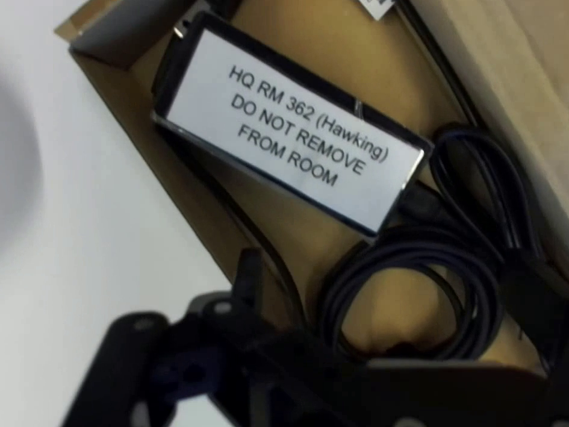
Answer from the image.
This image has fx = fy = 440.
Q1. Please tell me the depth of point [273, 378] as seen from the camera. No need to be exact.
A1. 9 centimeters

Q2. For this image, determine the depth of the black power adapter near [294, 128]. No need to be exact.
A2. 16 centimeters

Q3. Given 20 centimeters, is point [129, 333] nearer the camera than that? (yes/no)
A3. Yes

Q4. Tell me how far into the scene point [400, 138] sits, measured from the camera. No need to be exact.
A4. 16 centimeters

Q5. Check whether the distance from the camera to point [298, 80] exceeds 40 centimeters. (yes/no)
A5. No

